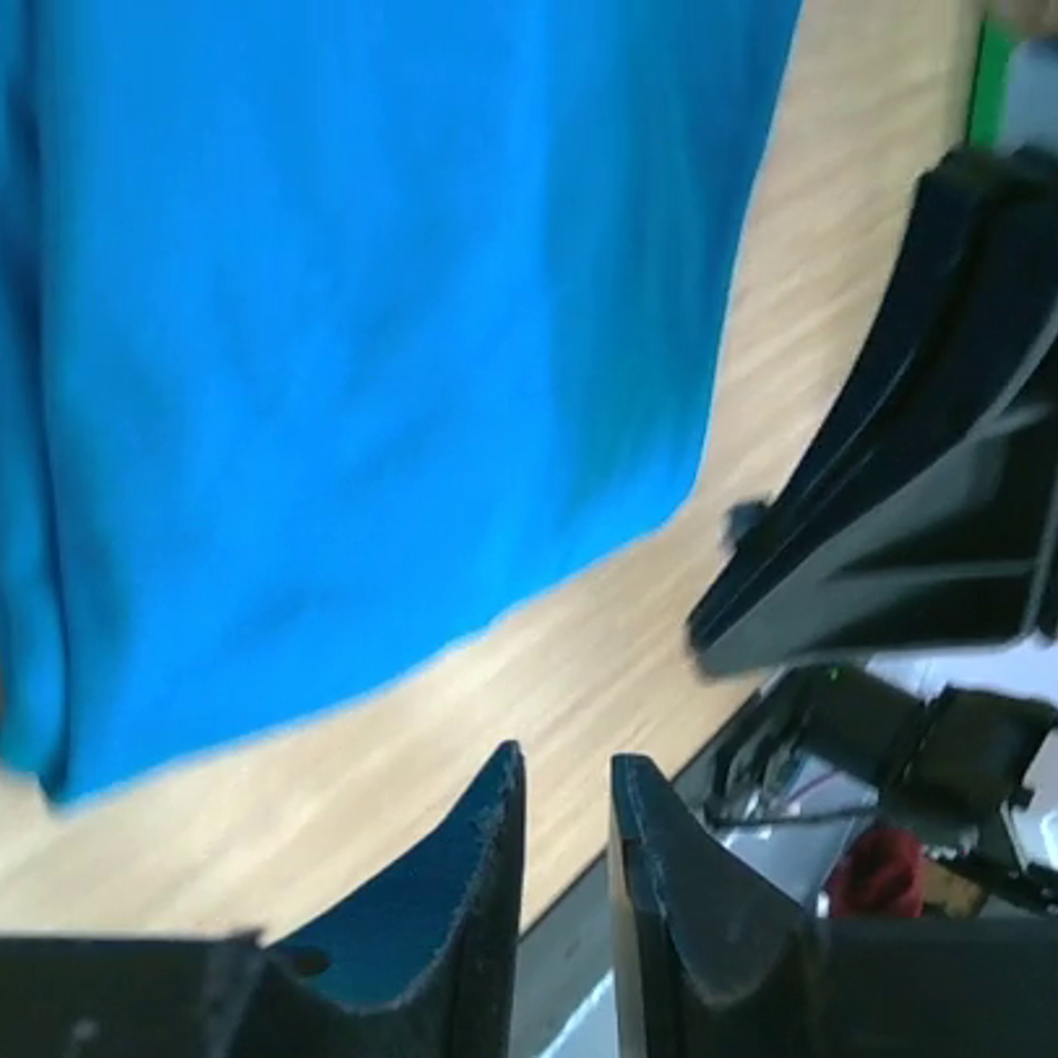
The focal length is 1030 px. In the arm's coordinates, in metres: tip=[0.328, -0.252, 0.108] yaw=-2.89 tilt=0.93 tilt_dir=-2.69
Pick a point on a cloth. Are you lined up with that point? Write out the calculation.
Cloth: at (316, 311)
Where the gripper would land, going straight down: (228, 558)
Gap right in the image ~ 0.027 m
Gap up in the image ~ 0.037 m
Image right, in the arm's axes = (cos(yaw), sin(yaw)) = (cos(-2.89), sin(-2.89)) = (-0.969, -0.249)
Image up, in the arm's axes = (-sin(yaw), cos(yaw)) = (0.249, -0.969)
Move = gap right * image right + gap up * image up = 0.027 * (-0.969, -0.249) + 0.037 * (0.249, -0.969) = (-0.017, -0.043) m
New position = tip + move = (0.328, -0.252) + (-0.017, -0.043) = (0.311, -0.295) m
Length of the move = sqrt((-0.017)**2 + (-0.043)**2) = 0.046 m
Lined up (within 0.02 m)? 0.046 >= 0.02, so no
